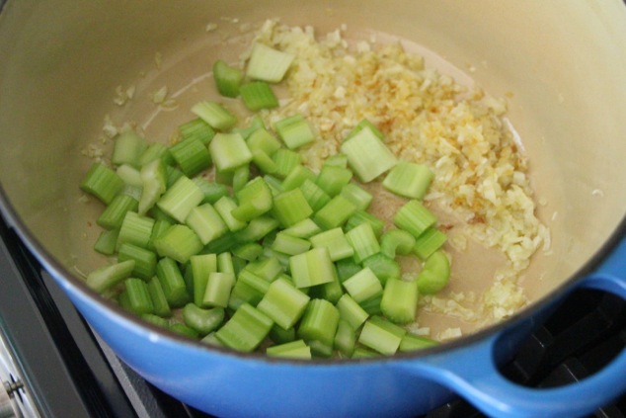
1. Tell me the distance from the viewpoint to the chopped celery at pixel <268, 63>. Give it in centimeters.
Roughly 54.7 cm from the viewpoint.
2. Tell me the distance from the viewpoint to the celery piece at pixel <367, 155>. Give it in centimeters.
That's 51.7 cm.
3. What's the distance to point <577, 121> from the camera position (centimeters)?
Looks like 51.4 cm.
4. What's the camera depth reading for point <63, 228> (centimeters)?
Roughly 49.7 cm from the viewpoint.
5. Please report the distance between the lens and point <246, 75>. Give it in centimeters.
About 55.1 cm.
